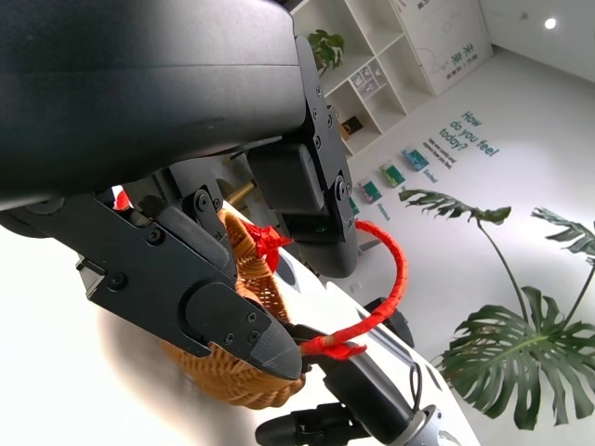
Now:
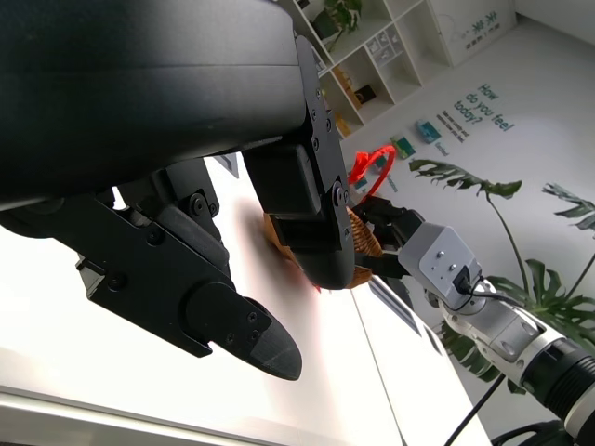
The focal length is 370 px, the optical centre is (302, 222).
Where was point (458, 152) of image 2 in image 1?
[446, 180]
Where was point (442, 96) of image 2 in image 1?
[427, 125]
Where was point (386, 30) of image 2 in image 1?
[369, 64]
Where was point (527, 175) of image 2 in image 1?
[516, 199]
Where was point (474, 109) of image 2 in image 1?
[459, 135]
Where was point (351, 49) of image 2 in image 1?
[336, 84]
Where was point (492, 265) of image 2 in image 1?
[489, 294]
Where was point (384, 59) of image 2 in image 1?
[369, 92]
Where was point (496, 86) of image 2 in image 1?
[479, 113]
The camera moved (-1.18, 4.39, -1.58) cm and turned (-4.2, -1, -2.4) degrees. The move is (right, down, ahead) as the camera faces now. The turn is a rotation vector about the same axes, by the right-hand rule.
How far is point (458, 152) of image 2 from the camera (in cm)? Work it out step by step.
Same point in image 1: (446, 180)
Lens distortion: small
Corrected for the turn = (446, 180) rotated by (4.2, 1, 2.4) degrees = (457, 158)
Parallax in y = 158 − 152 = 6 px, too small to triangulate
Estimated depth ≈ 291.0 cm
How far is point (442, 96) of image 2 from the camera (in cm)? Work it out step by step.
Same point in image 1: (427, 125)
Lens distortion: small
Corrected for the turn = (427, 125) rotated by (4.2, 1, 2.4) degrees = (442, 100)
Parallax in y = 100 − 96 = 4 px, too small to triangulate
Estimated depth ≈ 324.2 cm
